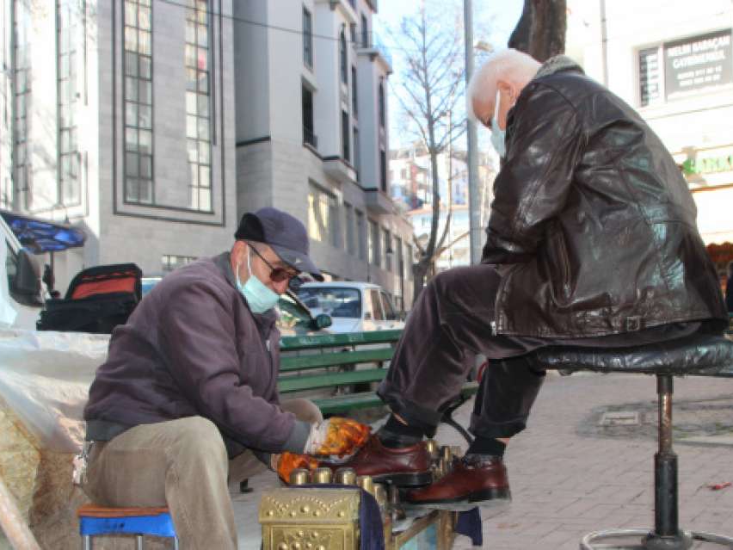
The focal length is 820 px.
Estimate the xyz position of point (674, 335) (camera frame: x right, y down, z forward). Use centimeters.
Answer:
(91, 18, 241)

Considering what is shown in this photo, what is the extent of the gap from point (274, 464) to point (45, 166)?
938 inches

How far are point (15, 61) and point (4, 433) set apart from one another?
81.9 ft

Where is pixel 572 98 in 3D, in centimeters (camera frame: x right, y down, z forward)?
(62, -53, 245)

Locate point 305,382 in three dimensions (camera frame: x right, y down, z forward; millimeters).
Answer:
(-503, 896, 6859)

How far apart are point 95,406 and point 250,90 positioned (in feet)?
92.8

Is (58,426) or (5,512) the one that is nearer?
(5,512)

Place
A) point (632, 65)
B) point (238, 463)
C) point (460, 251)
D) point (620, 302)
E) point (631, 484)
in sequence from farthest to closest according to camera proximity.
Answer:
point (460, 251)
point (632, 65)
point (631, 484)
point (238, 463)
point (620, 302)

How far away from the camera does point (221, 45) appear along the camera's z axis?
26.8 m

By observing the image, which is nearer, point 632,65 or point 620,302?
point 620,302

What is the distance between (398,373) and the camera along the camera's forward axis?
2781mm

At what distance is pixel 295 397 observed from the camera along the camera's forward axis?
7.31 meters

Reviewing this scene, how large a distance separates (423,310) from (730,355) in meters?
0.97

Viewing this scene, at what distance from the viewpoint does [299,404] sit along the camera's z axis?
3.42m

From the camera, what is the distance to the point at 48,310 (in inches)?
173

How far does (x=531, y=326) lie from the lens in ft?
7.95

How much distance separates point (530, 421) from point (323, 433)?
647 cm

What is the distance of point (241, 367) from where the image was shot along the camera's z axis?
290 cm

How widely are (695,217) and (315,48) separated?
112 ft

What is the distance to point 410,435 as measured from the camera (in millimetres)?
2698

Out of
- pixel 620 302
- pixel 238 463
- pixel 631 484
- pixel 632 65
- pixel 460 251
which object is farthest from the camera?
pixel 460 251

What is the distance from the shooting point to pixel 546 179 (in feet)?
7.90

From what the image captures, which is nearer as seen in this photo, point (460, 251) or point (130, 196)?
point (130, 196)
